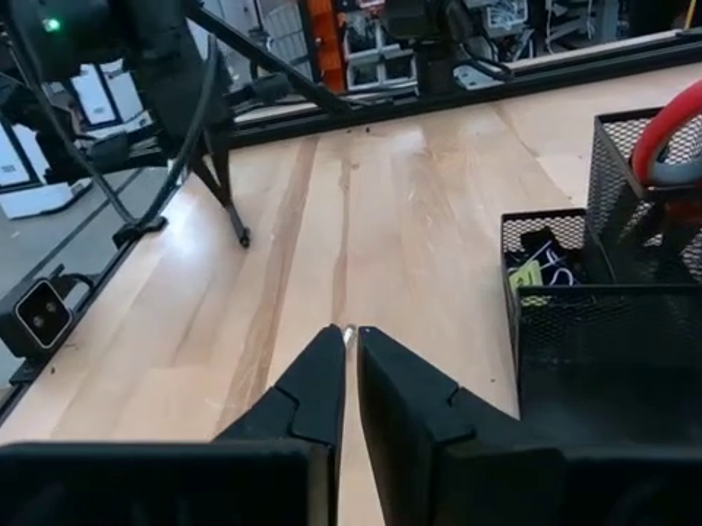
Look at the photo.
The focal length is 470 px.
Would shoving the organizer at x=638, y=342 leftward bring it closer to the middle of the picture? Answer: yes
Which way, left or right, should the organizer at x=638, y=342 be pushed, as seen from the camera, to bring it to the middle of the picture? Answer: left
